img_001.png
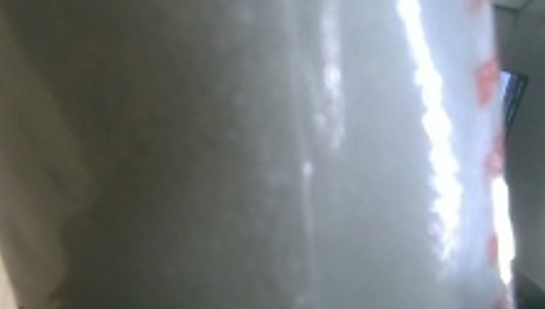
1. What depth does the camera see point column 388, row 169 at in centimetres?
5.7
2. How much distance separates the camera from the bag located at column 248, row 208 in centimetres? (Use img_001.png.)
5.3
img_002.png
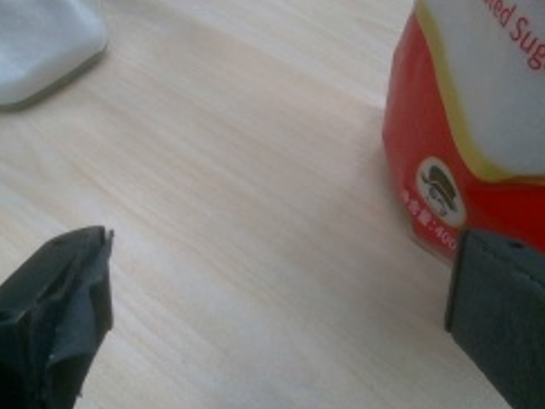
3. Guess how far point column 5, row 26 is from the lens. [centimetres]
19.7
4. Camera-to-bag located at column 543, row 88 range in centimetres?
11.2
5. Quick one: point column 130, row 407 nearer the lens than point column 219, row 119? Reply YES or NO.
YES
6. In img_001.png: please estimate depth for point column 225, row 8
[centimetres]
5.1
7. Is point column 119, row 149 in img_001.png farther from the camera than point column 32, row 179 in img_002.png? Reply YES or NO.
NO
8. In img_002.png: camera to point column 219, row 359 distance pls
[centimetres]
15.2
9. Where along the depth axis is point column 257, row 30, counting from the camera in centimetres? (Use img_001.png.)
5.1
